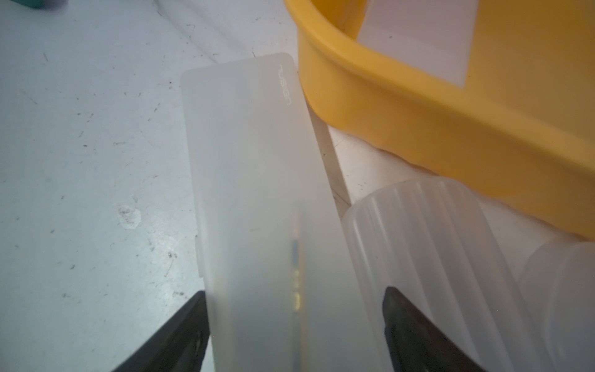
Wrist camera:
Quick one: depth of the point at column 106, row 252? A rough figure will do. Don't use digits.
Twelve centimetres
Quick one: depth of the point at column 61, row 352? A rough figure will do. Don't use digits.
Eleven centimetres
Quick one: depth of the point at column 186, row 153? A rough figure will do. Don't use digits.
Fourteen centimetres
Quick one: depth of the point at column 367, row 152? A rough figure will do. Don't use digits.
Fourteen centimetres
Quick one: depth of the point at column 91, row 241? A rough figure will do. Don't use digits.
Twelve centimetres
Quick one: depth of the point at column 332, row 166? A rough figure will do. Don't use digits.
Fourteen centimetres
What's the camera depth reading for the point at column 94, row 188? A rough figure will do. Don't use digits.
Thirteen centimetres
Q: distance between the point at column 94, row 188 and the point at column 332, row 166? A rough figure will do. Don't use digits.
Fifteen centimetres
